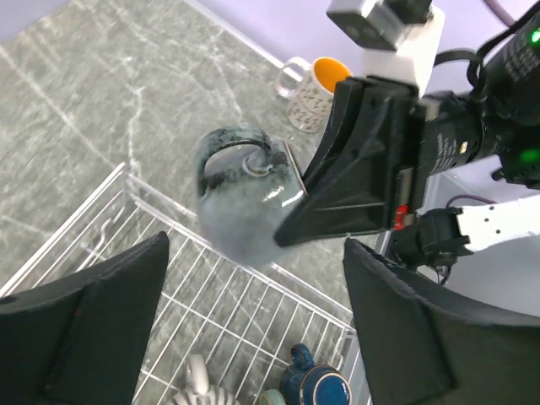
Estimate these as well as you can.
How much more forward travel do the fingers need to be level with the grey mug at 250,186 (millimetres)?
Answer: Still 69 mm.
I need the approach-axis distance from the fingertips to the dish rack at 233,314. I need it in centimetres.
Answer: Roughly 10.1 cm.
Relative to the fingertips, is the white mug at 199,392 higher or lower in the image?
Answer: The white mug at 199,392 is lower in the image.
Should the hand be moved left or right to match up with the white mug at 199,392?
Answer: left
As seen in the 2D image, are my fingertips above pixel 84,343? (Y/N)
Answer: Y.
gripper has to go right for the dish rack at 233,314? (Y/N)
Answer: N.
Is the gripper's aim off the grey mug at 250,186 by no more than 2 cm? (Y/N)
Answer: N.
